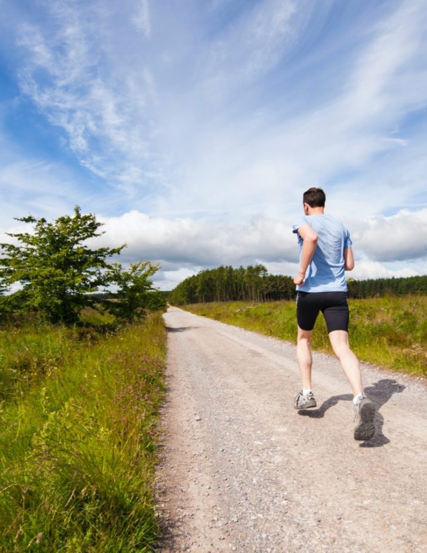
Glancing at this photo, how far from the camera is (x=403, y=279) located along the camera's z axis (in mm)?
73829

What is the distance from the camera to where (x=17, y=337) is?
9.50 metres

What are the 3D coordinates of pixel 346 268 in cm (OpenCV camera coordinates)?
(152, -9, 391)

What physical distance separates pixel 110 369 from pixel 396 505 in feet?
15.7

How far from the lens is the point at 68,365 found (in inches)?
269

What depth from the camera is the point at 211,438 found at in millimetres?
3621

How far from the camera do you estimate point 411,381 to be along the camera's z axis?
540cm

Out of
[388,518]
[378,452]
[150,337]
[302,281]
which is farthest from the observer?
[150,337]

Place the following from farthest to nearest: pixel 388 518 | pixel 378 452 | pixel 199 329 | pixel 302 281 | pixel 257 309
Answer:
1. pixel 257 309
2. pixel 199 329
3. pixel 302 281
4. pixel 378 452
5. pixel 388 518

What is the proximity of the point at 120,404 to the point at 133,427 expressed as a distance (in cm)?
74

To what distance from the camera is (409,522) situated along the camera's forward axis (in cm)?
205

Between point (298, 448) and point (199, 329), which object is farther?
point (199, 329)

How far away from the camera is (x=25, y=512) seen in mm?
1791

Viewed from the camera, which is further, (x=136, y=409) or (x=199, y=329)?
(x=199, y=329)

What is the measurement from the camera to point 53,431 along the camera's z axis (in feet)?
10.6

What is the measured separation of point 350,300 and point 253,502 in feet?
38.9

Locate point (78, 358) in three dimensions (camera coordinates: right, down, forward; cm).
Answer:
(-291, 176, 729)

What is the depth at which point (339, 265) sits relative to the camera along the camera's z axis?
371 centimetres

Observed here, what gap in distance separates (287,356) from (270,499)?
6.15 m

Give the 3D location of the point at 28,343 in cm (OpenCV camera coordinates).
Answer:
(-473, 174, 870)

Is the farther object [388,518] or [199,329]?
[199,329]

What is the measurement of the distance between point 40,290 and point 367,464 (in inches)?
449

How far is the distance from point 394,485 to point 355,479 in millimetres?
262
